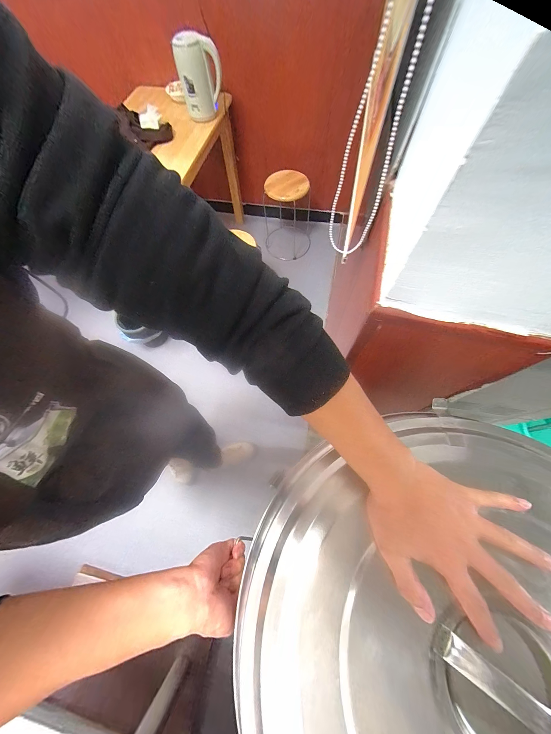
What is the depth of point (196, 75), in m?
1.071
